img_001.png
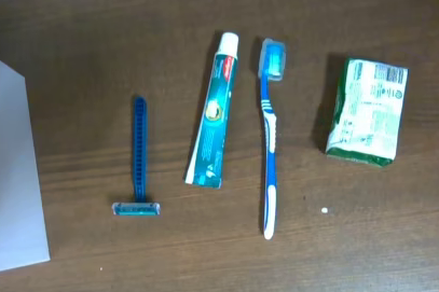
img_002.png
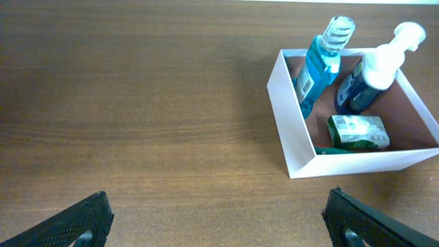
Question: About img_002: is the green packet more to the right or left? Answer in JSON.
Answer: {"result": "right"}

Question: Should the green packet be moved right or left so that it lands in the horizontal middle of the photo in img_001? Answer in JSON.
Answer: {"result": "left"}

